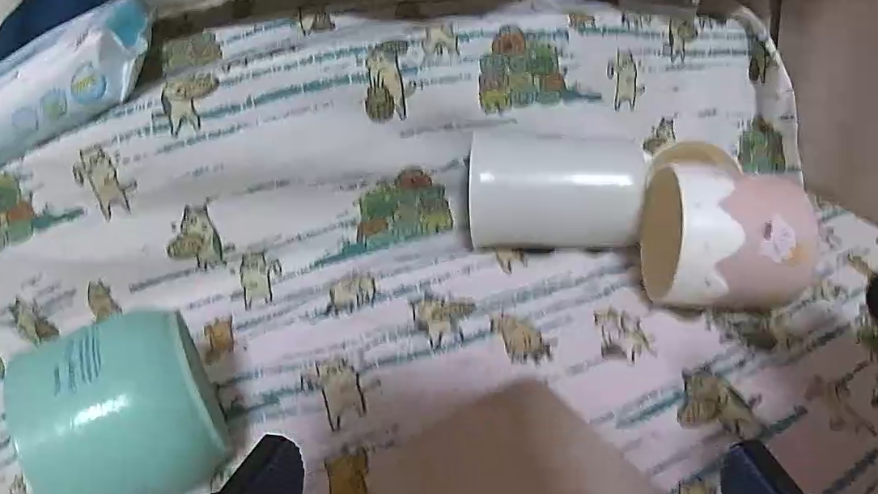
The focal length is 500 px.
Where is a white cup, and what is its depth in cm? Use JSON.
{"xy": [540, 192], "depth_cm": 30.2}
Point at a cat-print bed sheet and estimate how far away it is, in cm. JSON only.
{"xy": [278, 192], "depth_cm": 30.0}
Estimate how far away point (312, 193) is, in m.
0.313
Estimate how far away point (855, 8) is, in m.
0.324
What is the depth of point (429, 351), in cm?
27.0
